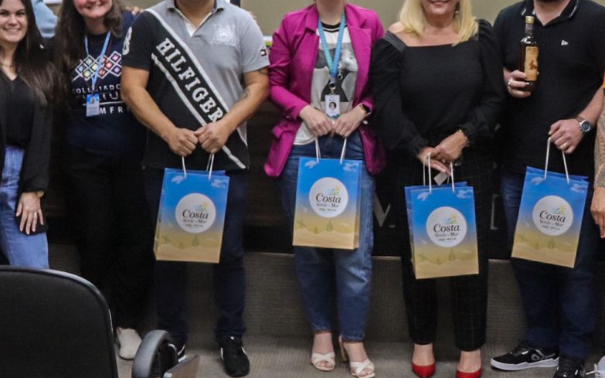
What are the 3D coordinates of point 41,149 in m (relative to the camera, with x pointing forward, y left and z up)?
(3.69, 0.85, 0.13)

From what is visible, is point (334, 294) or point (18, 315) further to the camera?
point (334, 294)

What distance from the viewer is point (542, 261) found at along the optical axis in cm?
383

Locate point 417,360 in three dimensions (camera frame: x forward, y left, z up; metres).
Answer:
(4.08, -0.42, -0.62)

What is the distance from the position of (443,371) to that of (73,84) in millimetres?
1672

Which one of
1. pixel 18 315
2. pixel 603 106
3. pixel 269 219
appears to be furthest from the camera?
pixel 269 219

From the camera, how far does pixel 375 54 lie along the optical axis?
3.79 metres

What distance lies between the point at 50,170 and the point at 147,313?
0.67 meters

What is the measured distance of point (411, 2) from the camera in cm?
378

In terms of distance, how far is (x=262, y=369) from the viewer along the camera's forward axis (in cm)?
414

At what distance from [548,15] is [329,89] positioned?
785 mm

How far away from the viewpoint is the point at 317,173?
3877mm

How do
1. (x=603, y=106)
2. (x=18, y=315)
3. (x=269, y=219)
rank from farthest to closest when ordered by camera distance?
(x=269, y=219) → (x=603, y=106) → (x=18, y=315)

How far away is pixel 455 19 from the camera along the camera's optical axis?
3812 millimetres

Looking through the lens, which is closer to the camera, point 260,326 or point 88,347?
point 88,347

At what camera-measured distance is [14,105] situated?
361 centimetres

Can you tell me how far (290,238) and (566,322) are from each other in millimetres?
1071

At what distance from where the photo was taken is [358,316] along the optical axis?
4.09 meters

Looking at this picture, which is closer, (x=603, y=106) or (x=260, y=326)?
(x=603, y=106)

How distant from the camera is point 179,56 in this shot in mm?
3815

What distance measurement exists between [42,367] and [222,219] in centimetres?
145

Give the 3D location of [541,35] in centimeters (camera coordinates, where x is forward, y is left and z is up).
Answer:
(376, -81, 52)

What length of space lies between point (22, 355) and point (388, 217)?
1988 mm
